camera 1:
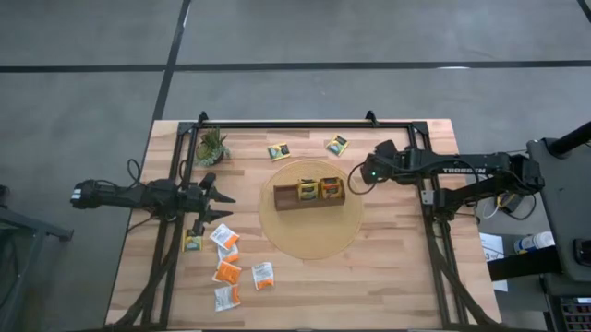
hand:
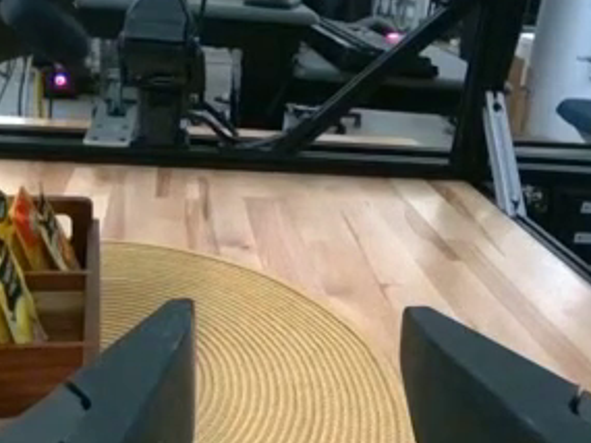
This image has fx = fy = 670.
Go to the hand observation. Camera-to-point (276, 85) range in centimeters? 105 cm
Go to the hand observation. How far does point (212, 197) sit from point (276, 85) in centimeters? 51 cm
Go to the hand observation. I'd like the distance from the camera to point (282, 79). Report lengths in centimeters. 104 cm
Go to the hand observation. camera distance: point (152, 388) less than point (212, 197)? yes
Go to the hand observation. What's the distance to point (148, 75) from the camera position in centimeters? 63 cm
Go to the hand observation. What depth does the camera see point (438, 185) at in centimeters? 69 cm
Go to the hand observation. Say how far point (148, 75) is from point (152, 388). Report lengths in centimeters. 59 cm
